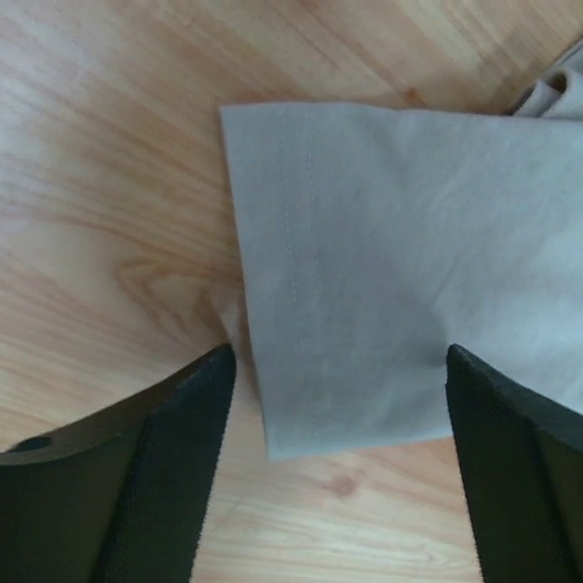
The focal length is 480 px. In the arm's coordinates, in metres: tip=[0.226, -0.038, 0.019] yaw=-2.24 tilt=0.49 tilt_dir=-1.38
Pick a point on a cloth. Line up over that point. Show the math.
Cloth: pixel (542, 237)
Where the gripper would land: (337, 360)
Gap right in the picture ≈ 0.057 m
Gap up in the picture ≈ 0.039 m
Picture right, in the arm's axes = (cos(yaw), sin(yaw)) = (cos(-2.24), sin(-2.24)) = (-0.620, -0.784)
Picture up, in the arm's axes = (-sin(yaw), cos(yaw)) = (0.784, -0.620)
Move = gap right × picture right + gap up × picture up = 0.057 × (-0.620, -0.784) + 0.039 × (0.784, -0.620) = (-0.005, -0.069) m
Goal = tip + move = (0.226, -0.038) + (-0.005, -0.069) = (0.221, -0.107) m
Distance to move = √((-0.005)² + (-0.069)²) = 0.069 m
Lined up already (within 0.02 m)? 0.069 ≥ 0.02, so no
